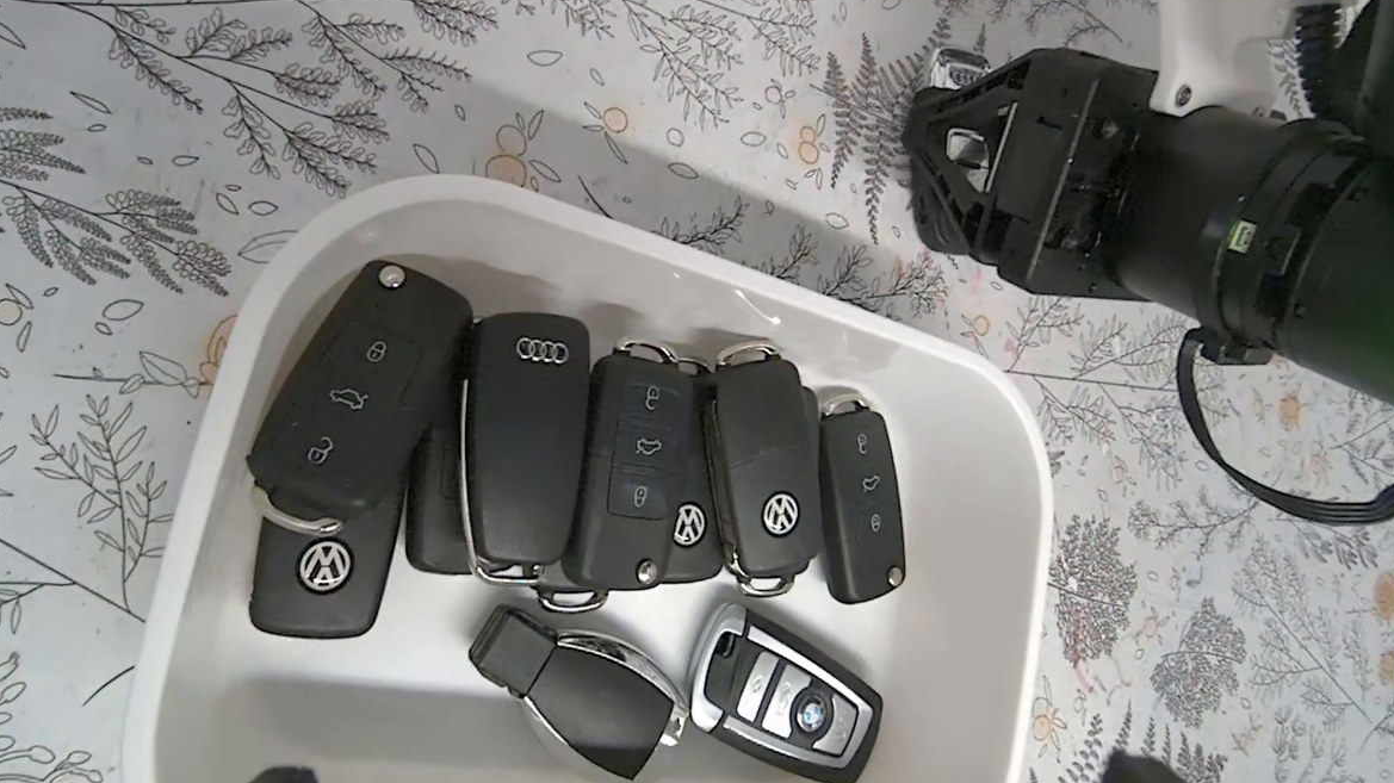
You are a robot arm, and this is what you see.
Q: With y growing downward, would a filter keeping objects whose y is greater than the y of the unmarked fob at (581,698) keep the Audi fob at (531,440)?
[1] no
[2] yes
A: [1] no
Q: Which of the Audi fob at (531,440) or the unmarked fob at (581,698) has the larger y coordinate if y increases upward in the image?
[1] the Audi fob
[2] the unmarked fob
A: [1] the Audi fob
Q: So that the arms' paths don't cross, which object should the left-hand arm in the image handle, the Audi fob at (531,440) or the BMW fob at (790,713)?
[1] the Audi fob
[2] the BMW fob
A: [1] the Audi fob
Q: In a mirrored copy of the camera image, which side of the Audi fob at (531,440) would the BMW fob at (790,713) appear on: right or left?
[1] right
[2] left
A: [2] left
